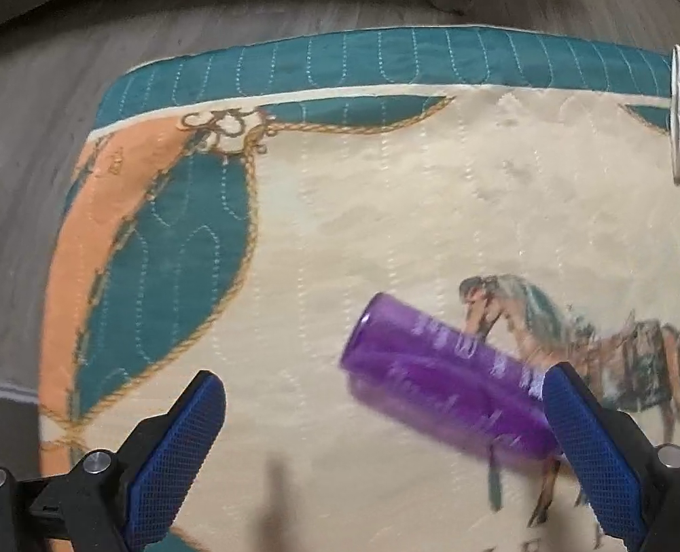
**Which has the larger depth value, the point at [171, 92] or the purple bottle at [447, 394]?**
point at [171, 92]

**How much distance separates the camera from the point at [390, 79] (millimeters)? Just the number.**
194

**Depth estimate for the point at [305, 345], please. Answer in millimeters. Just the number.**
166

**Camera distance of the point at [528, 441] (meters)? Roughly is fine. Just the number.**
0.13

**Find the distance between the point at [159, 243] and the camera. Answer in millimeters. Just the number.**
184

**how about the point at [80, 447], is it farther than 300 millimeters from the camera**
No

